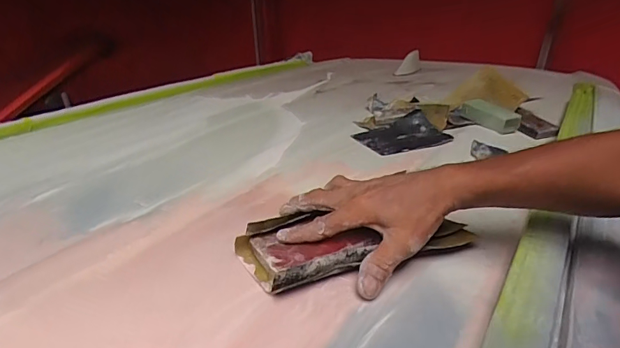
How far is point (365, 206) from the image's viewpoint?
39.9 cm

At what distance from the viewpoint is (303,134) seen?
30.52 inches

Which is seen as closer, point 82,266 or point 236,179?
point 82,266

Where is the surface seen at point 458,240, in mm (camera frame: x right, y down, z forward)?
(153, 69, 438)

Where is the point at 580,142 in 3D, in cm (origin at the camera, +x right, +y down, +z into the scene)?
(24.3, -2.8, 38.3)

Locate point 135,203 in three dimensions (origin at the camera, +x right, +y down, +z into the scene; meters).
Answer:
(-0.226, 0.038, 0.551)

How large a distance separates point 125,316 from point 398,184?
27.0cm

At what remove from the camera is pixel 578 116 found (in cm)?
88.3

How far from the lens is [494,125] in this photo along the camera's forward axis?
76.8 centimetres

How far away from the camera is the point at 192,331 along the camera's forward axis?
351 millimetres

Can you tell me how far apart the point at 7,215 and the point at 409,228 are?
0.486 m

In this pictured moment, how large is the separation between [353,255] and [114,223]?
29.2 cm

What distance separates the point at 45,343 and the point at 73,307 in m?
0.042

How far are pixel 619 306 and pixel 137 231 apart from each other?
0.499 m

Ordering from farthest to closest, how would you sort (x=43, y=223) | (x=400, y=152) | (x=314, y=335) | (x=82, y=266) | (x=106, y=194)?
(x=400, y=152) → (x=106, y=194) → (x=43, y=223) → (x=82, y=266) → (x=314, y=335)

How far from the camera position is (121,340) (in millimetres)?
341

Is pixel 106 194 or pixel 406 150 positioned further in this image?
pixel 406 150

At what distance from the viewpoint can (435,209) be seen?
38.6 cm

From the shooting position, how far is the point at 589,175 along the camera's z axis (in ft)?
1.220

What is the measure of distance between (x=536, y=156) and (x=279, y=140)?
1.461ft

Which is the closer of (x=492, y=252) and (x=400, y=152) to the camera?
(x=492, y=252)

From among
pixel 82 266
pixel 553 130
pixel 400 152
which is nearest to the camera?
pixel 82 266

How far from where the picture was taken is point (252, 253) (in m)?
0.433
